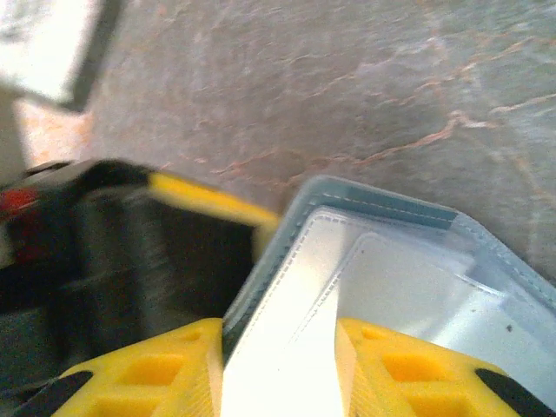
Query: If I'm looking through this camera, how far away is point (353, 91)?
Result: 14.1 cm
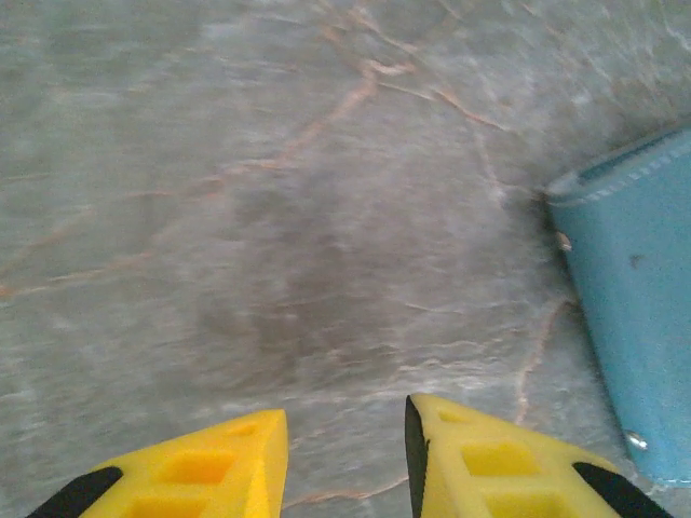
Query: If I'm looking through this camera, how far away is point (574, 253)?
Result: 12.2 cm
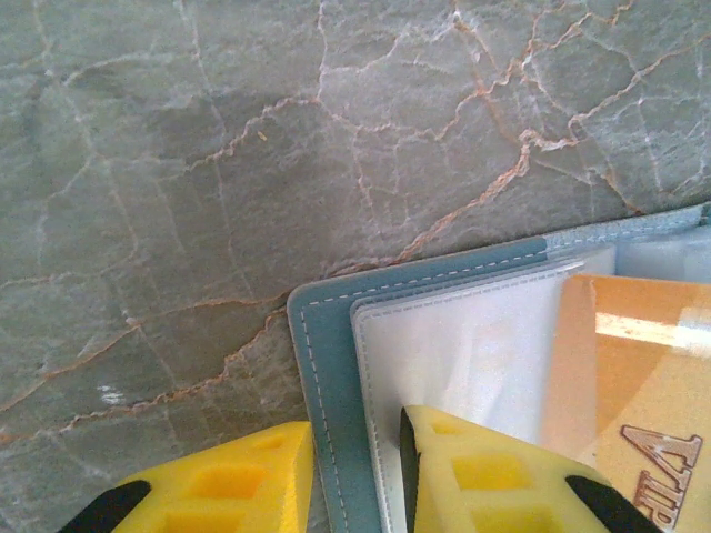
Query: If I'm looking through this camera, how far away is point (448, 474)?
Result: 6.5 cm
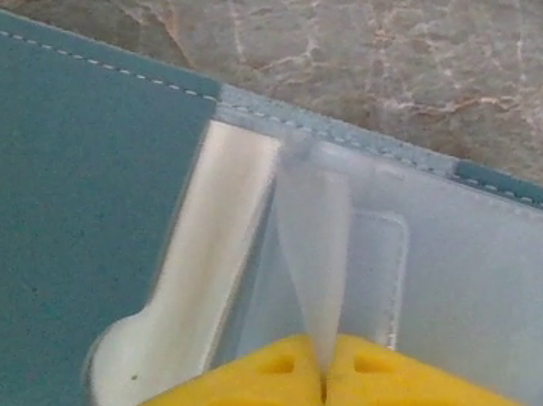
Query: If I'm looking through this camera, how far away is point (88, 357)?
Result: 11.1 cm
